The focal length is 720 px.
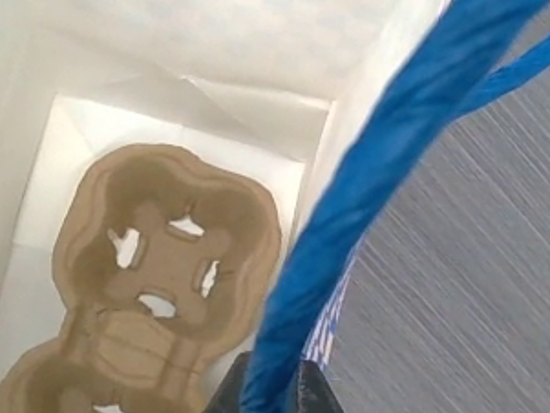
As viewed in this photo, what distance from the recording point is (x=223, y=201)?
347mm

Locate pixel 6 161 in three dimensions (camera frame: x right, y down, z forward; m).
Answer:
(-0.129, -0.021, 0.350)

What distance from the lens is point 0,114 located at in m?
0.343

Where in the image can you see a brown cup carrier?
(137, 318)

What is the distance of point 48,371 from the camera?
0.335 meters

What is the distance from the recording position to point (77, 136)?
1.294 feet

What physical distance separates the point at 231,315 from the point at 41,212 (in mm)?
119

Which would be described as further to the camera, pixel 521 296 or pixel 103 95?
pixel 521 296

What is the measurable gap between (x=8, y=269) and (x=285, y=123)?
0.162 m

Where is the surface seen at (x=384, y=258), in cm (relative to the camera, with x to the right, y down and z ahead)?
(6.9, 3.3, 44.7)

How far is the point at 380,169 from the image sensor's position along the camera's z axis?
0.220 feet

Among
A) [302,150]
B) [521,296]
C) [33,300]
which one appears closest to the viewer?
[33,300]

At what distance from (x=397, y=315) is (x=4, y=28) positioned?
0.878 ft

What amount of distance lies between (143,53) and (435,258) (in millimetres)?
220

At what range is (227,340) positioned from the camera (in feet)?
1.148

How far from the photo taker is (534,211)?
0.484 meters

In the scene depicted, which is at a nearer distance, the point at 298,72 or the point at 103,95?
the point at 298,72

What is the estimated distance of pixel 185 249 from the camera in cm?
34.8
